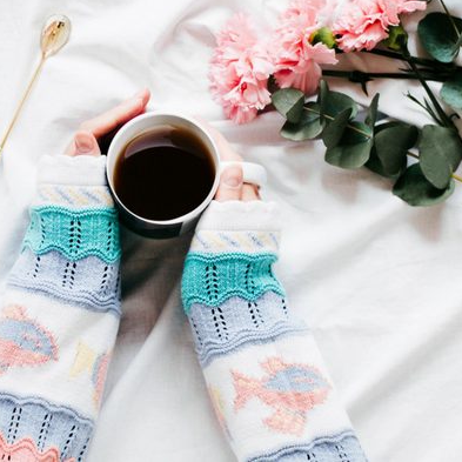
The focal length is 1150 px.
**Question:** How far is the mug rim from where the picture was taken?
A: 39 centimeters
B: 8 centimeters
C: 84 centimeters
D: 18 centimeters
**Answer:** C

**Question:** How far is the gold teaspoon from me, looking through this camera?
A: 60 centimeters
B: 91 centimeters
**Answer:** B

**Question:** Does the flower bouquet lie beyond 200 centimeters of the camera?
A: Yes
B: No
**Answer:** B

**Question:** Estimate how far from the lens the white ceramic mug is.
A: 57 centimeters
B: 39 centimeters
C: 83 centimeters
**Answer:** C

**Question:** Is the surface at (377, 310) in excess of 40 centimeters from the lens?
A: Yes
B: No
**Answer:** A

